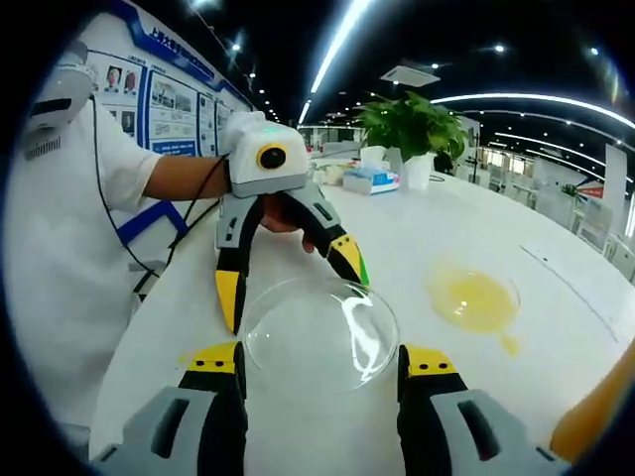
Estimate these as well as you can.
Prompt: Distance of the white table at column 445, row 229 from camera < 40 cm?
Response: yes

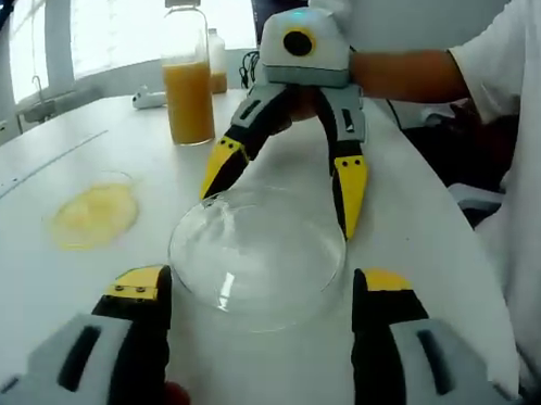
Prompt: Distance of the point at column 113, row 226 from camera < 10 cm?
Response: no

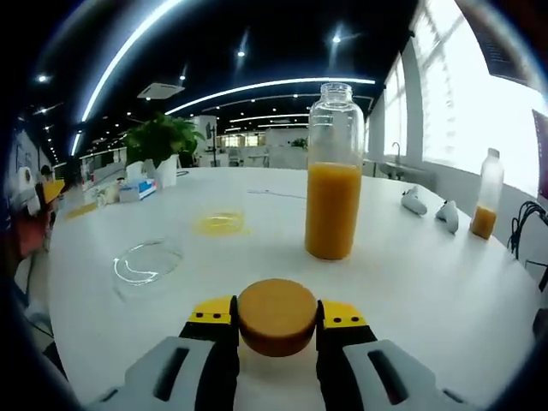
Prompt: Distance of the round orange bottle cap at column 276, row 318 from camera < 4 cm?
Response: no

